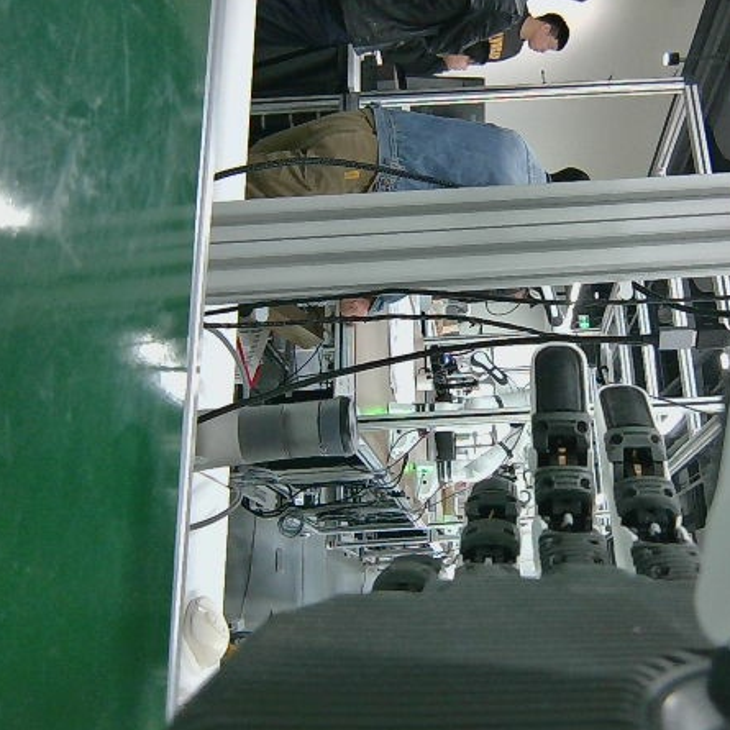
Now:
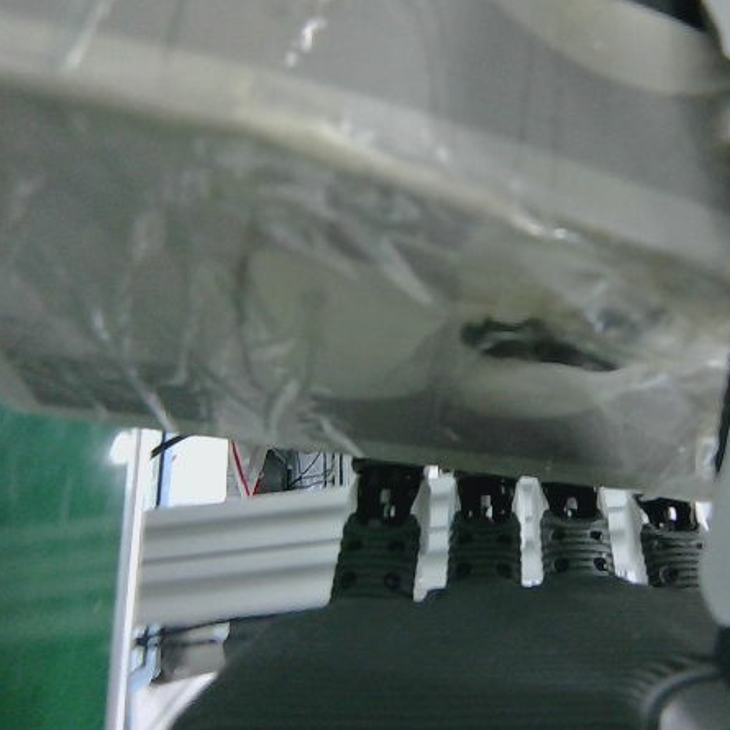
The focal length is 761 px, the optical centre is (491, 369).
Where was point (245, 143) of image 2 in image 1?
out of view
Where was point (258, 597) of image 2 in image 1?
[304, 278]
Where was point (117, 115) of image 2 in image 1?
out of view
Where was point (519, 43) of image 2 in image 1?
out of view
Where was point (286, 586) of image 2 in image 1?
[328, 270]
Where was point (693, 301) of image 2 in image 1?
out of view
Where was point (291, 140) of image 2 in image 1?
out of view
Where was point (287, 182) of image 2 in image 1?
out of view
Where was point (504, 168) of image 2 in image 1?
out of view
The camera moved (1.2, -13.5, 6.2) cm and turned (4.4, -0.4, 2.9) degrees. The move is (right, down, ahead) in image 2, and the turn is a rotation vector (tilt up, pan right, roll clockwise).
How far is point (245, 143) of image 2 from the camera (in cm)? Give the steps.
Same point in image 1: out of view, so can't triangulate
Estimated depth ≈ 7.4 cm
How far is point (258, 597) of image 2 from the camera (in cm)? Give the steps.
Same point in image 1: (304, 278)
Lens distortion: small
Corrected for the turn = (304, 278) rotated by (-4.4, 0.4, -2.9) degrees = (308, 346)
Shift in y = 346 - 597 = -251 px
Pixels from centre = 346 - 369 = -23 px
Depth = (focal length * move down - pixels from centre * move ahead) / shift = (761 * (-13.5) - (-23) * 6.2) / (-251) = (-10273.5 - (-142.6)) / (-251) = -10130.9 / (-251) = 40.4 cm
